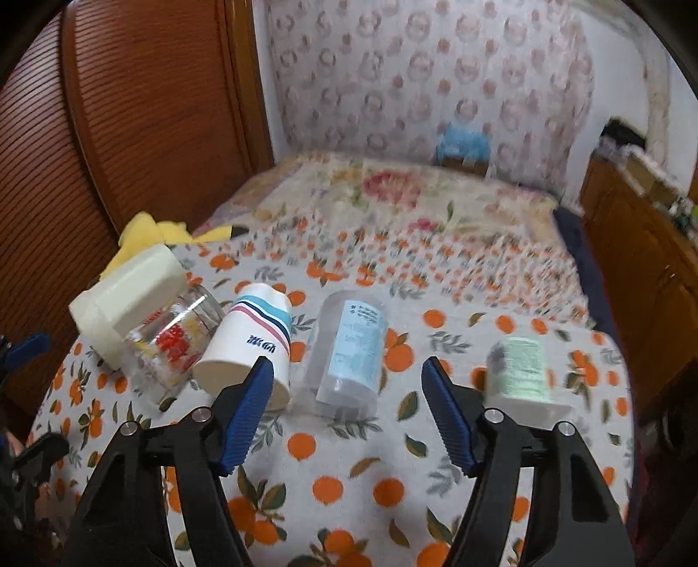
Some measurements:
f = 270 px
estimated depth of the green label at pixel [521, 375] (cm): 14.1
nearer of the blue label at pixel [349, 353] and the cream mug at pixel [131, 301]: blue label
camera range to the spot at [477, 106] (cm): 130.7
